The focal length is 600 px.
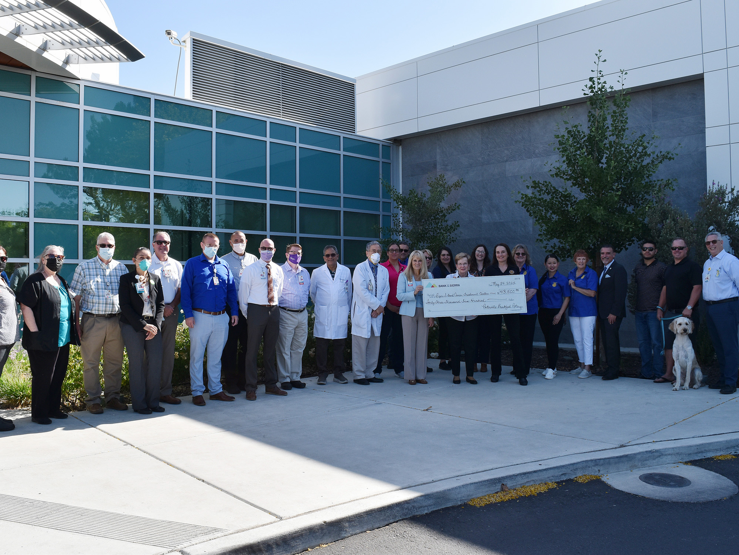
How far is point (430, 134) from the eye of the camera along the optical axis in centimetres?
1631

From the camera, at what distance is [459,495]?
441cm

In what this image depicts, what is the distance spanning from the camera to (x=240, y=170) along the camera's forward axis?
533 inches

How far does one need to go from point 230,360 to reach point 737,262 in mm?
6824

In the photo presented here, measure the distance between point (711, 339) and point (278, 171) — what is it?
377 inches

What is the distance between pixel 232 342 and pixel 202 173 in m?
6.24

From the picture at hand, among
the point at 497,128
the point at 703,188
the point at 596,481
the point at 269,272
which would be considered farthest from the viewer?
the point at 497,128

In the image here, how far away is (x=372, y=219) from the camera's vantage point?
53.8 ft

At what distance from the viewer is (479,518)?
4139mm

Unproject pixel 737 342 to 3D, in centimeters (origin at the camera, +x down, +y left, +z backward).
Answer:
(87, -491, -812)

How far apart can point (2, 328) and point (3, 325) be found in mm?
31

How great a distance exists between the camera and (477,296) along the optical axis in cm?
872

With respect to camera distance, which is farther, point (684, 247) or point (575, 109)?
point (575, 109)

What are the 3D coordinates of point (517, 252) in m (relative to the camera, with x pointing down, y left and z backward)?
(-0.39, -2.28, -9.33)

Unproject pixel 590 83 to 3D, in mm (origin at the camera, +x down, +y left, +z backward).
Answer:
(-3962, -4525, -12367)

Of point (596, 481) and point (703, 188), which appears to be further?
point (703, 188)

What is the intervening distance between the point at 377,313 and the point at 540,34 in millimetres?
8919

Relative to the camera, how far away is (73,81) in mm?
11108

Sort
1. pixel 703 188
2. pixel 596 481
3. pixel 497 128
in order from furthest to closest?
pixel 497 128
pixel 703 188
pixel 596 481

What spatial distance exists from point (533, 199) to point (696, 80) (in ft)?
15.4

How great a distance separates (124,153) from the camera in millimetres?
11764

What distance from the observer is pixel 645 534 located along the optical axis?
3.88 m

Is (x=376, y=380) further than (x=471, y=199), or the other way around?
(x=471, y=199)
